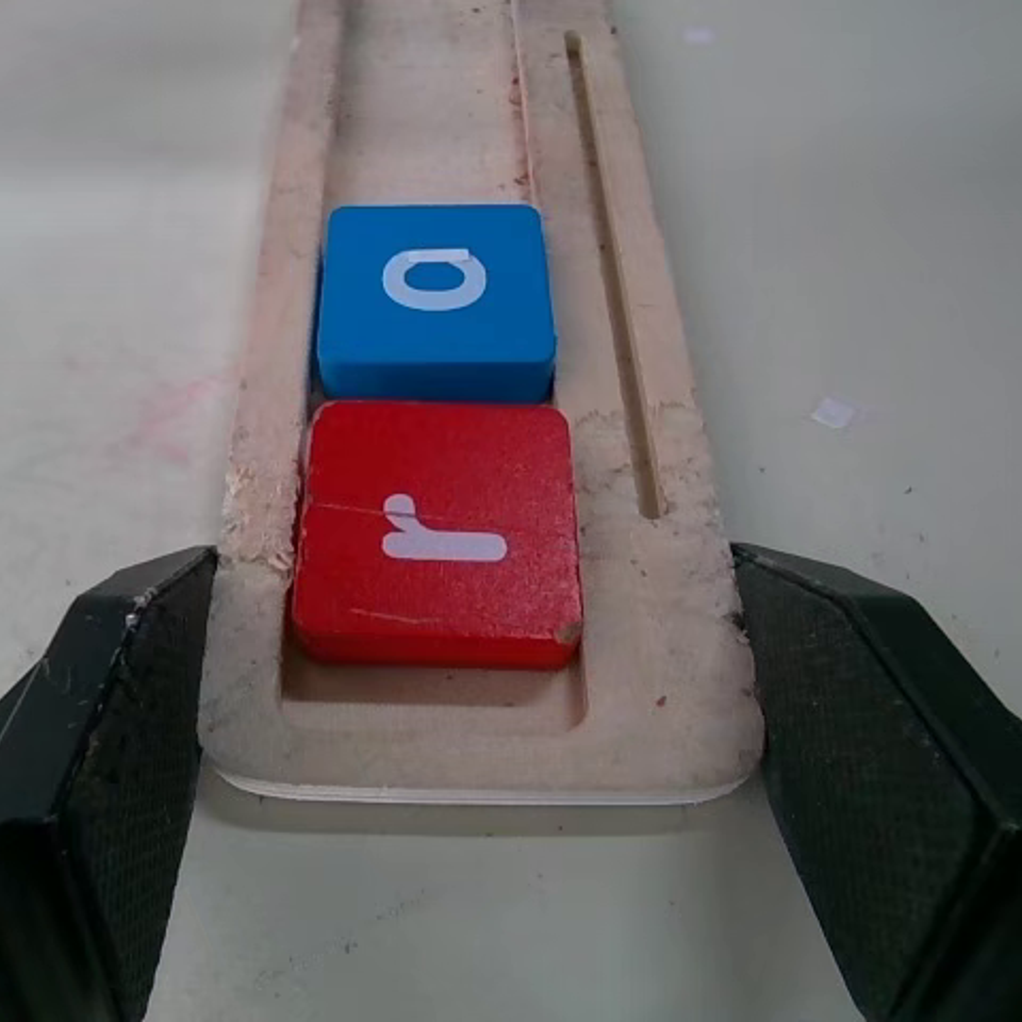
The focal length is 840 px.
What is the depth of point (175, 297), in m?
0.13
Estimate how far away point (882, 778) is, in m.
0.07
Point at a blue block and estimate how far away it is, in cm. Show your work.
Location: (437, 307)
Edge pixels: (320, 303), (550, 303)
Apparent size = 550 - 320 = 230 px
Physical size ~ 3.0 cm
Depth = focal length * physical size / apparent size = 840 * 3.0 / 230 = 11.0 cm
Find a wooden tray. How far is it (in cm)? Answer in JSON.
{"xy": [422, 101], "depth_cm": 15.0}
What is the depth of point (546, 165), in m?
0.14
